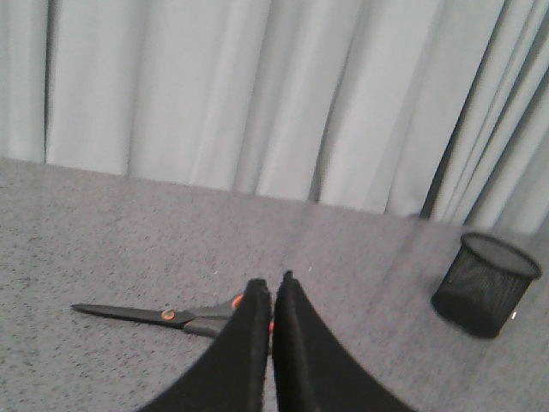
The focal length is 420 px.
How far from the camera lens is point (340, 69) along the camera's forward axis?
622mm

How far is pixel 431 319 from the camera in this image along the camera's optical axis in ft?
1.646

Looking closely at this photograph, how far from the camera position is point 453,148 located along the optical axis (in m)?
0.751

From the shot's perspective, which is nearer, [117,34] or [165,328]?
[165,328]

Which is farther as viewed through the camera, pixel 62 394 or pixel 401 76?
pixel 401 76

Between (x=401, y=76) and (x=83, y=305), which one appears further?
(x=401, y=76)

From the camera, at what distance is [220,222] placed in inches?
22.24

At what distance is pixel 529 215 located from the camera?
85.8 cm

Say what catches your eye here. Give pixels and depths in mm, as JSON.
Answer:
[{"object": "scissors", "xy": [164, 315], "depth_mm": 377}]

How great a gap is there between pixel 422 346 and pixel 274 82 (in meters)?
0.390

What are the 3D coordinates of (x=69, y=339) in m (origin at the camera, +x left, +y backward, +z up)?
(0.162, -0.336, -0.118)

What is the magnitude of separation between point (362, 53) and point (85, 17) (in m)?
0.369

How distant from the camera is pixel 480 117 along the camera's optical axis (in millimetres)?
716

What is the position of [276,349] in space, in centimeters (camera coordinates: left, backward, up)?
(0.0, -10.5, -4.0)

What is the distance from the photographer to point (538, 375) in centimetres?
46.4

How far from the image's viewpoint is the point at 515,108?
74.0cm

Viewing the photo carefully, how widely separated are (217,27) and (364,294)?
0.391 metres

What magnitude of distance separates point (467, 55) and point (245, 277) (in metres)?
0.501
